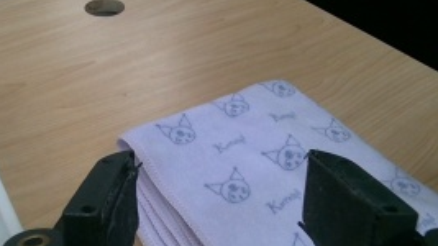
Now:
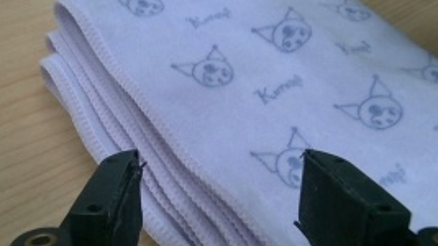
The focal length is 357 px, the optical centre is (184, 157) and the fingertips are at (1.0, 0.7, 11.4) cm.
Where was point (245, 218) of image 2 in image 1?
out of view
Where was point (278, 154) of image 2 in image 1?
out of view
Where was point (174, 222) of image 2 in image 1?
out of view
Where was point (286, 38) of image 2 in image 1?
[287, 160]
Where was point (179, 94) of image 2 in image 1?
[212, 209]
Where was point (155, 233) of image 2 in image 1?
out of view
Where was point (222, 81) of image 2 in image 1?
[242, 197]
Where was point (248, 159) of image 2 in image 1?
out of view
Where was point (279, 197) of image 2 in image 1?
out of view
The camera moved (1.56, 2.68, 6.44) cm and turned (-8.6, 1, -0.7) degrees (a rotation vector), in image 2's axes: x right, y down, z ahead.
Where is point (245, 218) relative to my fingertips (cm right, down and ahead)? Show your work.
In image 1: out of view, so can't triangulate
Estimated depth: about 12.2 cm
Right of the camera = (x - centre x) * depth / focal length = (245 - 184) * 12.2 / 357 = 2.1 cm
Down from the camera = (y - centre y) * depth / focal length = (218 - 157) * 12.2 / 357 = 2.1 cm
Offset = (right, down, depth) - fingertips = (2.1, 2.1, 12.2) - (1.0, 0.7, 11.4) = (1.1, 1.4, 0.8) cm
Between the fingers? maybe
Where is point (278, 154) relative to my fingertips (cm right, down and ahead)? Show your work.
In image 1: out of view, so can't triangulate
Estimated depth: about 14.7 cm
Right of the camera = (x - centre x) * depth / focal length = (278 - 184) * 14.7 / 357 = 3.9 cm
Down from the camera = (y - centre y) * depth / focal length = (154 - 157) * 14.7 / 357 = -0.1 cm
Offset = (right, down, depth) - fingertips = (3.9, -0.1, 14.7) - (1.0, 0.7, 11.4) = (2.9, -0.8, 3.3) cm
Between the fingers? no
